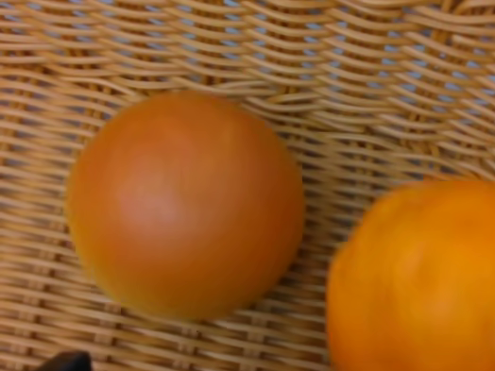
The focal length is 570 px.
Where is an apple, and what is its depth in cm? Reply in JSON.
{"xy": [183, 203], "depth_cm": 15.3}
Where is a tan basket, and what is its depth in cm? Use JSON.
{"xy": [283, 39], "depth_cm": 19.0}
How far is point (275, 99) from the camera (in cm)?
20.6
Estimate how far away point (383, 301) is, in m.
0.146
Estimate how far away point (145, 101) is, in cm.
17.2
